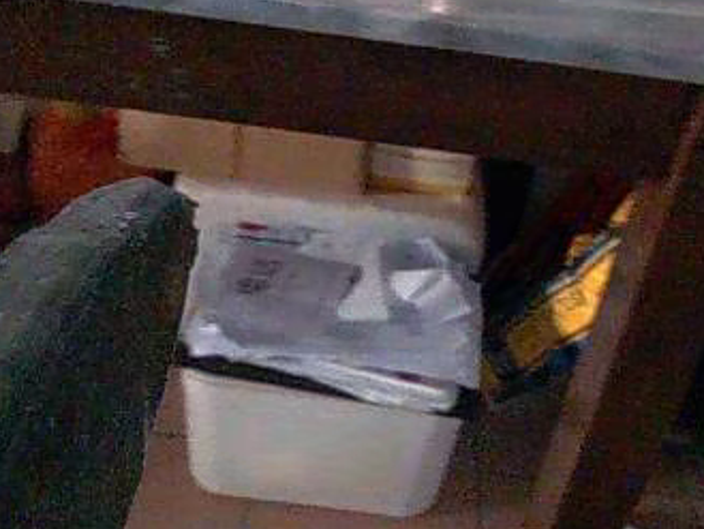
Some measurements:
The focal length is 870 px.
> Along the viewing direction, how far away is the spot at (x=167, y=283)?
About 9.5 cm from the camera.
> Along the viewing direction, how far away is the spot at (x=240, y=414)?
About 96.0 cm from the camera.
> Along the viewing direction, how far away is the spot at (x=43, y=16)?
About 48.2 cm from the camera.
